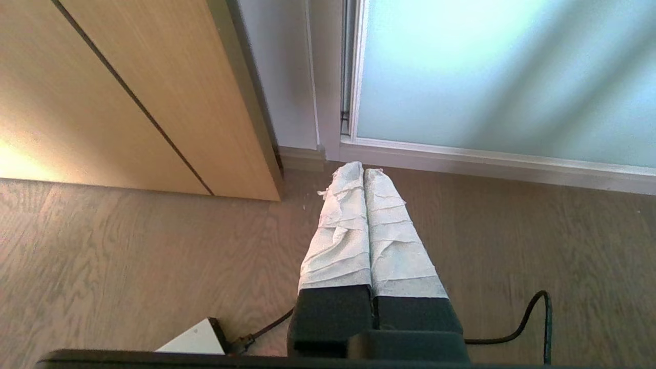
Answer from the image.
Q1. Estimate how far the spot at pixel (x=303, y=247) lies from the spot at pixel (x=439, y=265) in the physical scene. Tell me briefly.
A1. That's roughly 0.272 metres.

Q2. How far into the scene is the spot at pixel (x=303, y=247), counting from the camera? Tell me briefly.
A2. That's 0.659 metres.

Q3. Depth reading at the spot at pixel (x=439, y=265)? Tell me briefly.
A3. Roughly 0.660 metres.

